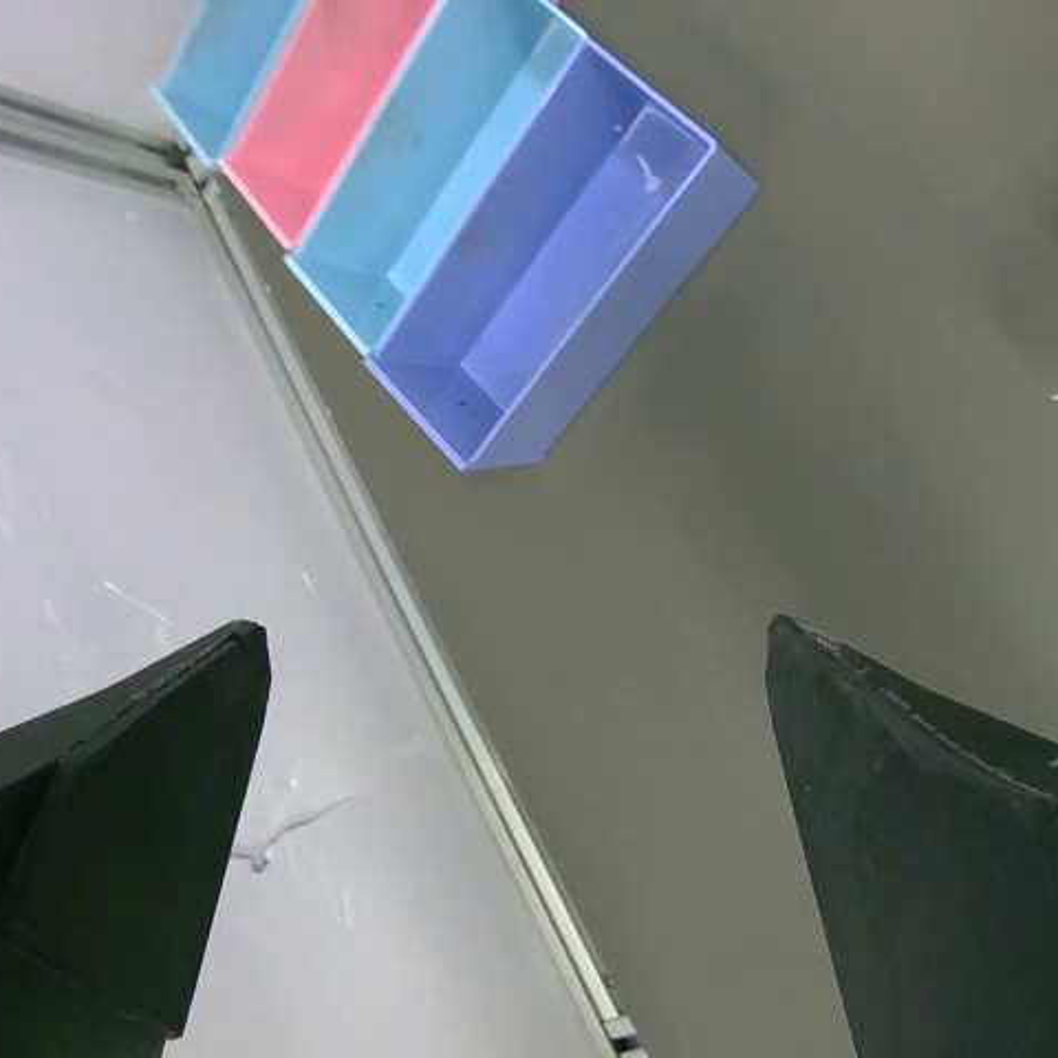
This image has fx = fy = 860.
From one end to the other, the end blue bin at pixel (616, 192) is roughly 7.1 in.
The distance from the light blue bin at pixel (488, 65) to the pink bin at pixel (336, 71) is 3.7 in.
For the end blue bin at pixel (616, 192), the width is 3.6 in.
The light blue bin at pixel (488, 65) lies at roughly 16.3 in from the camera.
